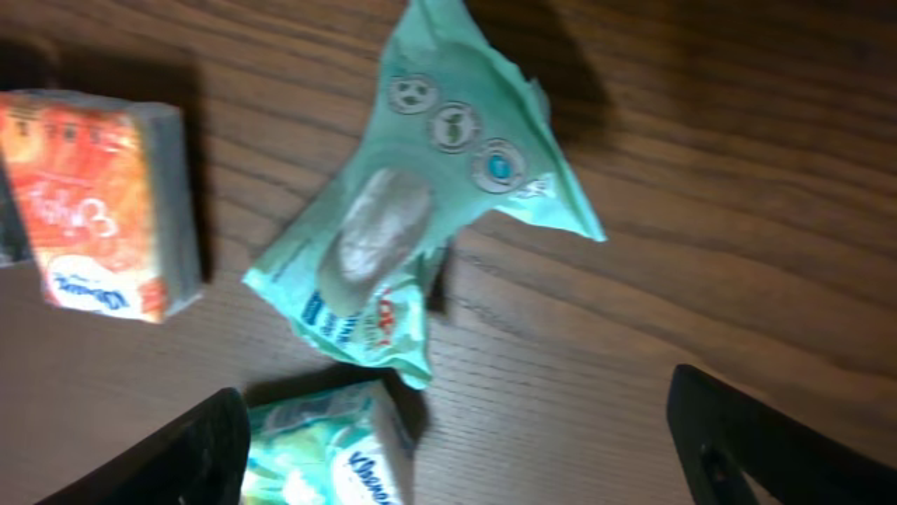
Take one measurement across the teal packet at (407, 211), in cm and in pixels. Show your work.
Physical size ≈ 10.1 cm
Opposite edges: (290, 319), (540, 91)
Size in pixels = √((540 - 290)² + (319 - 91)²) = 338 px
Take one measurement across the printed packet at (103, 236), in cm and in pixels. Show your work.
Physical size ≈ 7.4 cm
Opposite edges: (85, 95), (114, 316)
Size in pixels = √((114 - 85)² + (316 - 95)²) = 223 px
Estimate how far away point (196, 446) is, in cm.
6.8
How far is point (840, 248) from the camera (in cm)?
15.2
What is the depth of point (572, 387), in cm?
18.3
